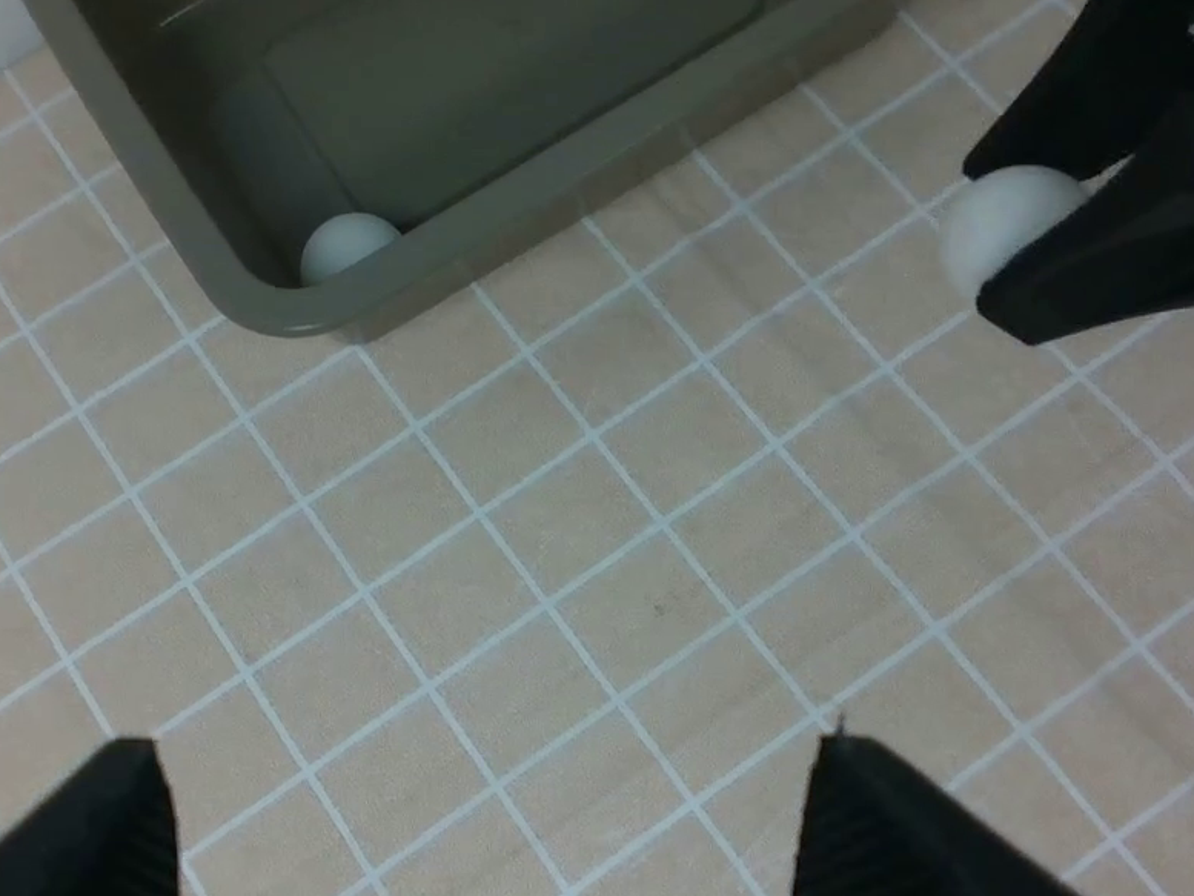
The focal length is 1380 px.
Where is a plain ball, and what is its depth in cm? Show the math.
Location: (1024, 197)
Edges: (943, 263), (1055, 170)
Size in pixels = √((1055 - 943)² + (263 - 170)²) = 146 px
Real size ≈ 3.6 cm
Distance from the camera = focal length · real size / size in pixels = 1380 · 3.6 / 146 = 34.0 cm
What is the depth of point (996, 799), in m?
0.431
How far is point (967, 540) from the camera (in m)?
0.461
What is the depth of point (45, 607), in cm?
47.2
